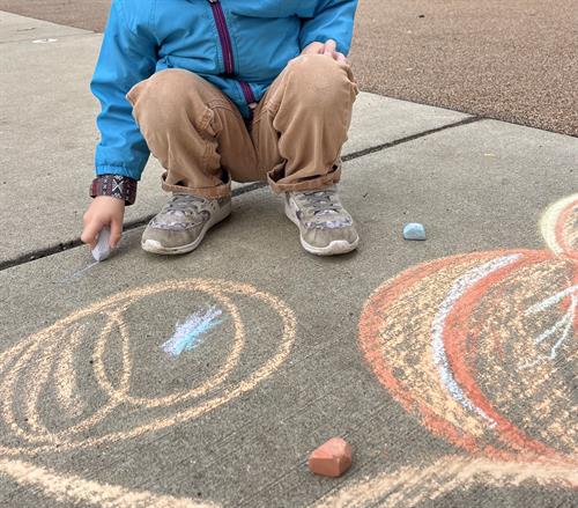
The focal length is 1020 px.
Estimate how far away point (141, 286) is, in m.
1.187
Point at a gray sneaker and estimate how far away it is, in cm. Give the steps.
Location: (184, 223)
Opposite edges: (142, 247), (230, 198)
Apparent size = sqrt((230 - 142)**2 + (247 - 198)**2) = 101 px
Physical size ~ 12.6 cm
Depth = focal length * physical size / apparent size = 1020 * 12.6 / 101 = 127.2 cm
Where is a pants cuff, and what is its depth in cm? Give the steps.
Location: (302, 183)
Opposite edges: (267, 181), (340, 178)
Apparent size = sqrt((340 - 267)**2 + (181 - 178)**2) = 73 px
Physical size ~ 9.4 cm
Depth = focal length * physical size / apparent size = 1020 * 9.4 / 73 = 131.3 cm
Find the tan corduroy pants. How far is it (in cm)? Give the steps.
Location: (257, 149)
Opposite edges: (143, 135), (349, 122)
Apparent size = sqrt((349 - 143)**2 + (135 - 122)**2) = 206 px
Physical size ~ 25.5 cm
Depth = focal length * physical size / apparent size = 1020 * 25.5 / 206 = 126.3 cm
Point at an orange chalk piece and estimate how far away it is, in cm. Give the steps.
Location: (331, 458)
Opposite edges: (310, 469), (350, 447)
Apparent size = sqrt((350 - 310)**2 + (469 - 447)**2) = 46 px
Physical size ~ 4.2 cm
Depth = focal length * physical size / apparent size = 1020 * 4.2 / 46 = 93.1 cm
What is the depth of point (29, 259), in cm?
126.3
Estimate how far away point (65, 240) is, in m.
1.314
